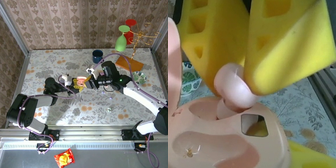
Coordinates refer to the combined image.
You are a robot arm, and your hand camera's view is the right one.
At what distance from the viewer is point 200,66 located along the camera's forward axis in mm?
88

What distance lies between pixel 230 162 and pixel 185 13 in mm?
69

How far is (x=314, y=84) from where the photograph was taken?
0.650 meters

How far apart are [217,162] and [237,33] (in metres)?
0.065

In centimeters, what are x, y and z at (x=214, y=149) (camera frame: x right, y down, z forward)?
(-1.2, 2.0, 6.9)

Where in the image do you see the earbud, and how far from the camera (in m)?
(233, 86), 0.079 m

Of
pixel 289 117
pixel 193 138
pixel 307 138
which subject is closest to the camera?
pixel 193 138

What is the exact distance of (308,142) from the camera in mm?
433

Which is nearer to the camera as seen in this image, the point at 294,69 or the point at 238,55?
the point at 294,69

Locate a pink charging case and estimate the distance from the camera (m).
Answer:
[224,153], 0.069 m

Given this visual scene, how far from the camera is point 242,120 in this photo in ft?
0.263

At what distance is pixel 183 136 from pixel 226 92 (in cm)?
2.1

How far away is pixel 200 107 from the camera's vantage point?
0.086 m

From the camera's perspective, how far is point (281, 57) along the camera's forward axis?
0.077 m

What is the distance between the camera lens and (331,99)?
0.582m

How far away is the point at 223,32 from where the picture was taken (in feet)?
0.323

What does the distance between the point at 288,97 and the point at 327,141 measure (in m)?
0.157

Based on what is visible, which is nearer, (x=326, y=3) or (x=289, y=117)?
(x=326, y=3)

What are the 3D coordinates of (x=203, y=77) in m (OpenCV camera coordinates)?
(-0.019, -0.002, 0.087)
